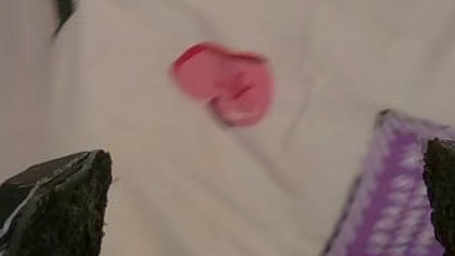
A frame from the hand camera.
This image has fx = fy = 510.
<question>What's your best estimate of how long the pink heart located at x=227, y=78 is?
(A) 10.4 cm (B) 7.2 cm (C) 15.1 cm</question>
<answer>B</answer>
